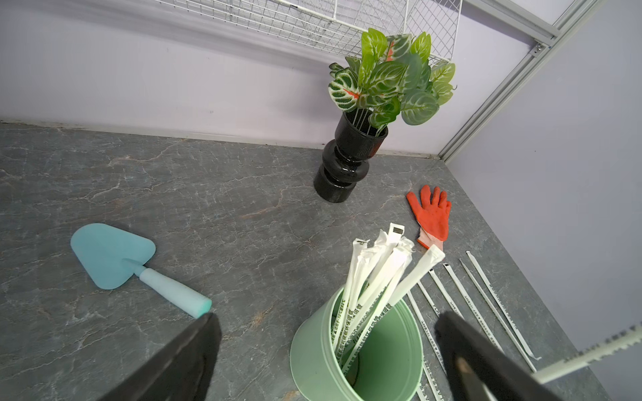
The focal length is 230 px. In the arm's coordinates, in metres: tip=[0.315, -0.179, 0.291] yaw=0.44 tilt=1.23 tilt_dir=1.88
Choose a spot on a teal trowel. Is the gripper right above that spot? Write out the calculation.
Teal trowel: pixel (112, 252)
Going straight down, the gripper lands at: (250, 385)
Gap right in the picture ≈ -0.216 m
Gap up in the picture ≈ 0.132 m
Picture right, in the arm's axes = (cos(yaw), sin(yaw)) = (cos(0.44), sin(0.44)) = (0.905, 0.426)
Picture up, in the arm's axes = (-sin(yaw), cos(yaw)) = (-0.426, 0.905)
Move = gap right × picture right + gap up × picture up = -0.216 × (0.905, 0.426) + 0.132 × (-0.426, 0.905) = (-0.252, 0.027) m
Goal = tip + move = (0.315, -0.179) + (-0.252, 0.027) = (0.063, -0.152) m
Distance to move = √((-0.252)² + 0.027²) = 0.253 m
Lined up (within 0.02 m)? 0.253 ≥ 0.02, so no
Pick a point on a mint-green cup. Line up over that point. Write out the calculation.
Mint-green cup: pixel (391, 355)
Going straight down, the gripper lands at: (250, 385)
Gap right in the picture ≈ 0.143 m
Gap up in the picture ≈ 0.020 m
Picture right, in the arm's axes = (cos(yaw), sin(yaw)) = (cos(0.44), sin(0.44)) = (0.905, 0.426)
Picture up, in the arm's axes = (-sin(yaw), cos(yaw)) = (-0.426, 0.905)
Move = gap right × picture right + gap up × picture up = 0.143 × (0.905, 0.426) + 0.020 × (-0.426, 0.905) = (0.121, 0.079) m
Goal = tip + move = (0.315, -0.179) + (0.121, 0.079) = (0.436, -0.100) m
Distance to move = √(0.121² + 0.079²) = 0.145 m
Lined up before the move (within 0.02 m)? 0.145 ≥ 0.02, so no
